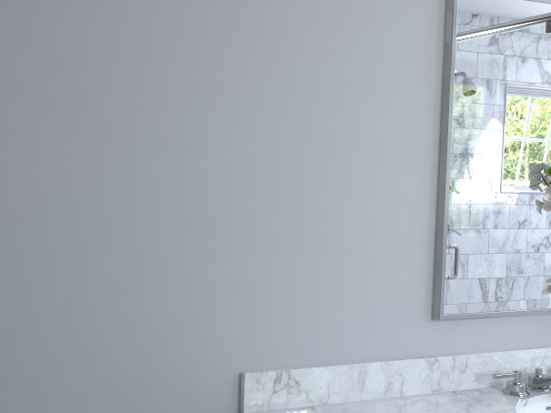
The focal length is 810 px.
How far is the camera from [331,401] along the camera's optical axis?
7.39 feet

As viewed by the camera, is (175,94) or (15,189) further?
(175,94)

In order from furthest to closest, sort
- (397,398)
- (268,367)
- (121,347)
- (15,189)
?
(397,398) > (268,367) > (121,347) > (15,189)

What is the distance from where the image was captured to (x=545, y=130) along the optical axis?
2521mm

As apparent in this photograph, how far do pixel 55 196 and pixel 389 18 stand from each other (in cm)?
105

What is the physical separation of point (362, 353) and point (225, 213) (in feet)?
1.94

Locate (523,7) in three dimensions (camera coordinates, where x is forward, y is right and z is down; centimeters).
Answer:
(245, 74, -60)

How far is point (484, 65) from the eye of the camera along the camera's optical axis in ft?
7.89

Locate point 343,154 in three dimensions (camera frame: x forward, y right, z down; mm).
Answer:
(2249, 189, -145)

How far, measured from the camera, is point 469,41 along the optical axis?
238 centimetres

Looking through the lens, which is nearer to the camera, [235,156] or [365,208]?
[235,156]

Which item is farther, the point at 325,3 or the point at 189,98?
the point at 325,3

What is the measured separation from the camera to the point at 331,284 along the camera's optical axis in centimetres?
226

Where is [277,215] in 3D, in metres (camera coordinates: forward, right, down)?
(2.17, 0.00, 0.02)

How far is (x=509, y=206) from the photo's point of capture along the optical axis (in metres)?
2.48

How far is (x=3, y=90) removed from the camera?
1.86 m

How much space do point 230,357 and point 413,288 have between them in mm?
598

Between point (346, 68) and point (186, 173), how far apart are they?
0.55 metres

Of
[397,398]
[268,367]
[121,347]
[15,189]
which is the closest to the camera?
[15,189]

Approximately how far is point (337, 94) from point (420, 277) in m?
0.60

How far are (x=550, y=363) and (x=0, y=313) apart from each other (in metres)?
1.70

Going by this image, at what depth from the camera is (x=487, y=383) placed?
249cm

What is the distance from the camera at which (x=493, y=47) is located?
241 cm
